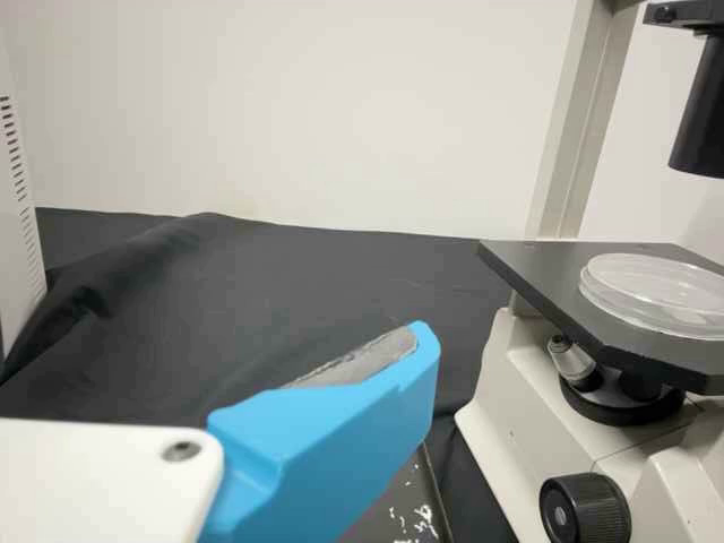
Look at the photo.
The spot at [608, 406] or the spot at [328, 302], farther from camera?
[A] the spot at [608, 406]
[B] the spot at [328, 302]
B
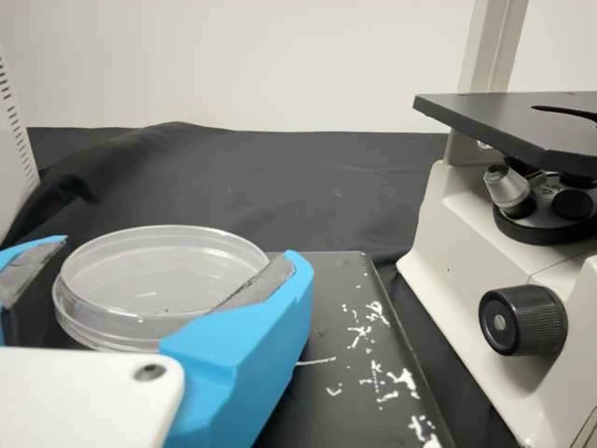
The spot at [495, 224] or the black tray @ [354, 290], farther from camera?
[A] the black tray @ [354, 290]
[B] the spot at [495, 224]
B
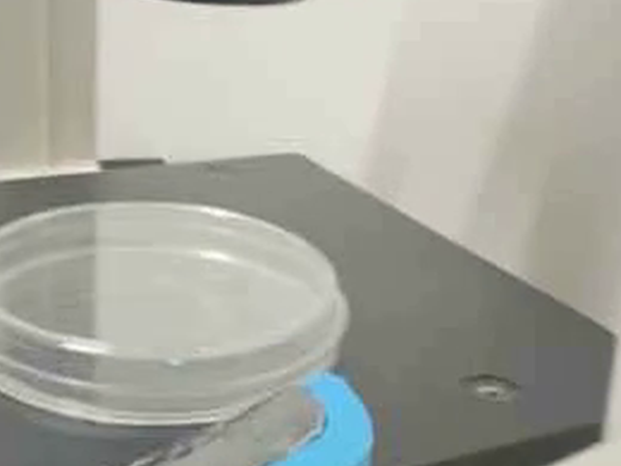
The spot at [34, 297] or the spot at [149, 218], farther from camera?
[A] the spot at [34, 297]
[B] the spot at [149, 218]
B
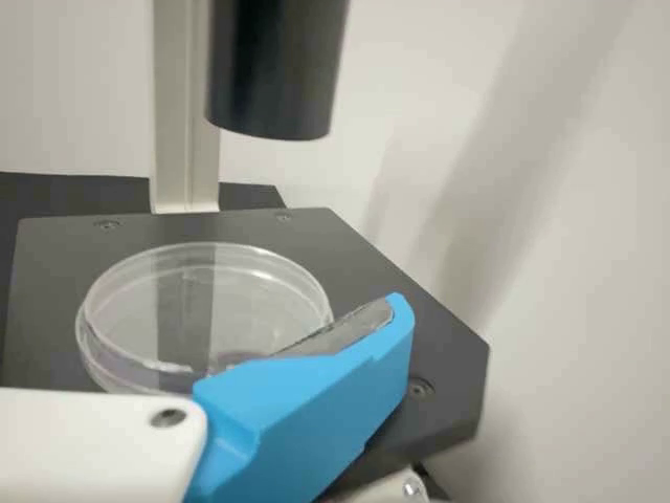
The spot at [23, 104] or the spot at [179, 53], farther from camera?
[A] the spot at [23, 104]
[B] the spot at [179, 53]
A
